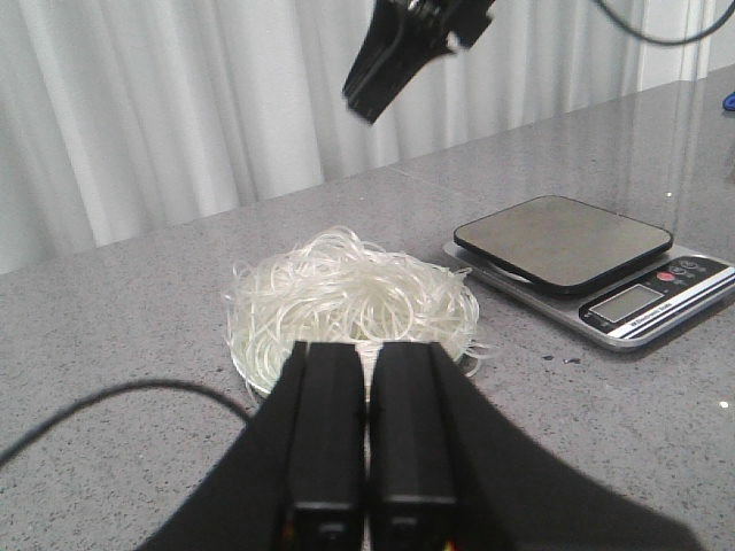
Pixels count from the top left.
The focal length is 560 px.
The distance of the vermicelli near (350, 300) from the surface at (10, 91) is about 51.3 centimetres.
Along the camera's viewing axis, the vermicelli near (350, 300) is 37.1 centimetres out.
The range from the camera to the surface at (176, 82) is 68.3 centimetres.
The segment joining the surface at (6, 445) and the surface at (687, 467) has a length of 42.8 centimetres.
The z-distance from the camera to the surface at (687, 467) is 30.2 centimetres.
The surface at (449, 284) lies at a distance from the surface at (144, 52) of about 49.3 centimetres.
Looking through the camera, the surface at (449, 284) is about 40.6 centimetres away.
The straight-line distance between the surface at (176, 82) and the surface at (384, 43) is 41.5 centimetres.
